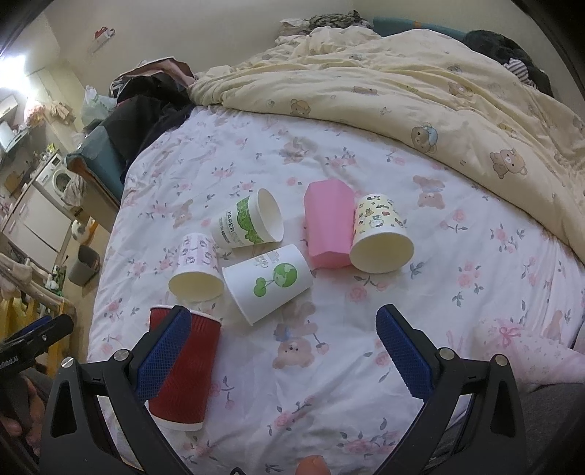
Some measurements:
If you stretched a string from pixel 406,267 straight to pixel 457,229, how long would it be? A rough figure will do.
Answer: roughly 93 millimeters
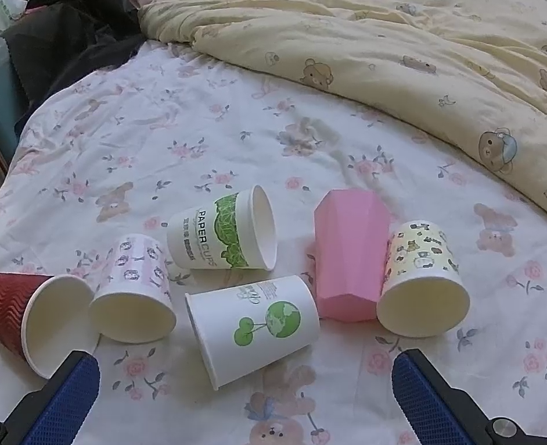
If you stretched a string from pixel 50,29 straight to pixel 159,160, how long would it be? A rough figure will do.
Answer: roughly 607 millimeters
